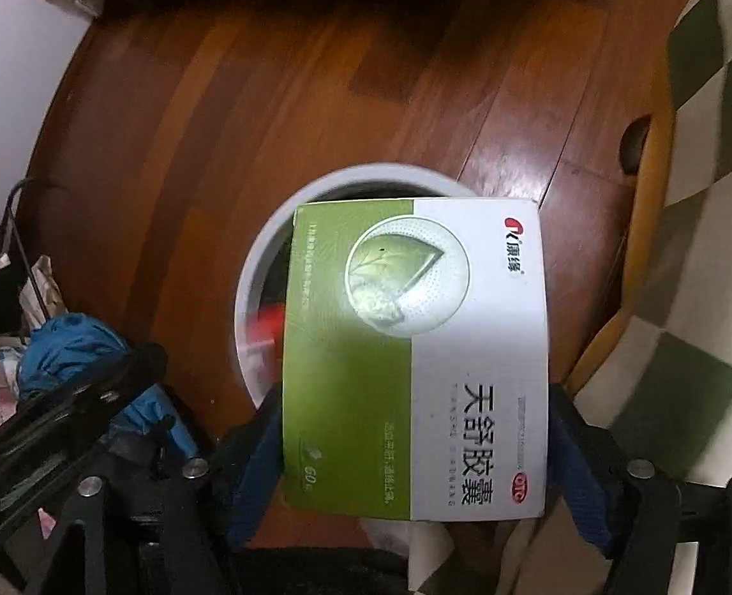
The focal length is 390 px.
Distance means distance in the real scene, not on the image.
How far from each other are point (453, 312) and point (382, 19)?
69.6 centimetres

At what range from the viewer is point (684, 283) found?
0.132m

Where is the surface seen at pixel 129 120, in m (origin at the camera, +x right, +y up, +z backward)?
(-0.663, 0.466, -0.862)

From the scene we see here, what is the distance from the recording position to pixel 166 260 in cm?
76.0

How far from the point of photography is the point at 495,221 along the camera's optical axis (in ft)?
0.317

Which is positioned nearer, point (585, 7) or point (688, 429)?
point (688, 429)

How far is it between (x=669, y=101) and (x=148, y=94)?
1.105 meters

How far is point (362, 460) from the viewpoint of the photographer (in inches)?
3.65

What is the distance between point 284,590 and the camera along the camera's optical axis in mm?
290

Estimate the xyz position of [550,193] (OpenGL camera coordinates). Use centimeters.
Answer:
(24.7, 14.1, -48.1)

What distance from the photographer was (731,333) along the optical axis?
0.082 meters

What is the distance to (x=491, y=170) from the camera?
51.2 cm

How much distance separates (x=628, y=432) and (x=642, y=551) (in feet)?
0.364

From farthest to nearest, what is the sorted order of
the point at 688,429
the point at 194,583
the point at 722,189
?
1. the point at 722,189
2. the point at 688,429
3. the point at 194,583

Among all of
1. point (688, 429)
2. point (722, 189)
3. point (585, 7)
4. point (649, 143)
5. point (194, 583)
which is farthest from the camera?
point (585, 7)

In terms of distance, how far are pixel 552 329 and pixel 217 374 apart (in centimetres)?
57.7

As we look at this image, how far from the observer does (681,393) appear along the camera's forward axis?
101 mm

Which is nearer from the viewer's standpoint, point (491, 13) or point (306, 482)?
point (306, 482)

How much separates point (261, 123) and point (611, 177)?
1.960ft

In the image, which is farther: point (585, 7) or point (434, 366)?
point (585, 7)

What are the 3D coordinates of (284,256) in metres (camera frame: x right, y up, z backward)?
(-0.071, 0.034, -0.335)

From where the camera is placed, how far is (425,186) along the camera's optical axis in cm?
26.3

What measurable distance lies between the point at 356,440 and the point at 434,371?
2.6 centimetres
